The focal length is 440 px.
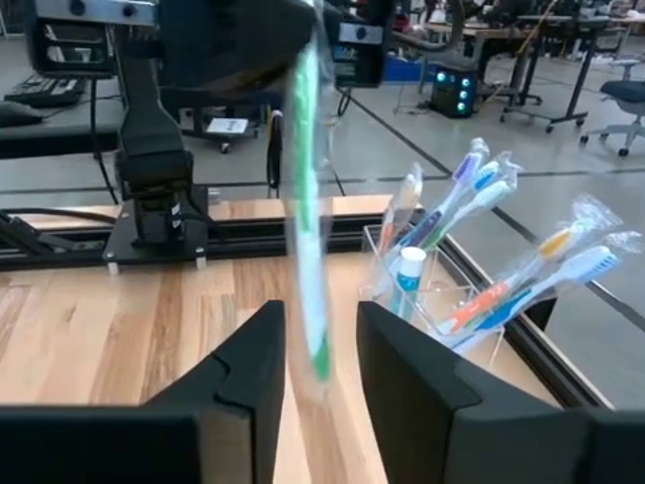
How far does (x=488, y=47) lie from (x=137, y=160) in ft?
17.106

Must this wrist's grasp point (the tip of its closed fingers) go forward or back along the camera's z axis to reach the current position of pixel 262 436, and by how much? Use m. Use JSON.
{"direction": "back", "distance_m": 0.042}

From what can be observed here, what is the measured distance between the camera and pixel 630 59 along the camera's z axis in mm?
4631

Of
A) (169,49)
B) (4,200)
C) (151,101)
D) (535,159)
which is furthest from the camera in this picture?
(535,159)

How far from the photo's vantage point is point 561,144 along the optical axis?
422.6cm

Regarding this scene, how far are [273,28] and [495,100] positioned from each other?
5625 mm

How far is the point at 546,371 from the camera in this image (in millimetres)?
413

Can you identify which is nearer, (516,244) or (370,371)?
(370,371)

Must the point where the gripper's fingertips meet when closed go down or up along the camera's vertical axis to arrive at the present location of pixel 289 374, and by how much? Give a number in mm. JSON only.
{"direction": "down", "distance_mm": 102}

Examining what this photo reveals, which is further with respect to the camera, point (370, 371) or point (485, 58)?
point (485, 58)

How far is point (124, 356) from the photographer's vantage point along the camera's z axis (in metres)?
0.398

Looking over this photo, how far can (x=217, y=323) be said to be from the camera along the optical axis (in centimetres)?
45.1

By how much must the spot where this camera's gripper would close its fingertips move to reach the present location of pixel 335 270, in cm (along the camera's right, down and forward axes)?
(1.5, 1.8, 44.4)

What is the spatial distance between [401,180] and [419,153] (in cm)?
67.0

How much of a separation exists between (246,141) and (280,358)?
3752 mm

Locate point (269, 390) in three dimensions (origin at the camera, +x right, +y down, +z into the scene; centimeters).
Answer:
(-0.9, 2.4, 7.1)

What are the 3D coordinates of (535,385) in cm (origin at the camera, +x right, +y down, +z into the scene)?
(19.2, 13.0, 41.3)

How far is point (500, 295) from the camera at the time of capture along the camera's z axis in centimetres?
34.2

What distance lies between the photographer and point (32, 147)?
794 millimetres

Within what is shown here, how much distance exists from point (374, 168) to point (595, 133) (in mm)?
2498

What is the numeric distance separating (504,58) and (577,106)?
0.943m

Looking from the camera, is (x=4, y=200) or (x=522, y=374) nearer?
(x=522, y=374)

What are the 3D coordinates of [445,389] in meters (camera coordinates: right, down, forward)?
(0.018, 0.021, 0.065)

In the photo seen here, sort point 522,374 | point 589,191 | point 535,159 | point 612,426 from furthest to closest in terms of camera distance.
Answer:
point 535,159, point 589,191, point 522,374, point 612,426

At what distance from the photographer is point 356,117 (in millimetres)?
4669

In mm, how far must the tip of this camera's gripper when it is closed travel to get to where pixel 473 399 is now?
52

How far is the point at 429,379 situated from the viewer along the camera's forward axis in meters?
0.068
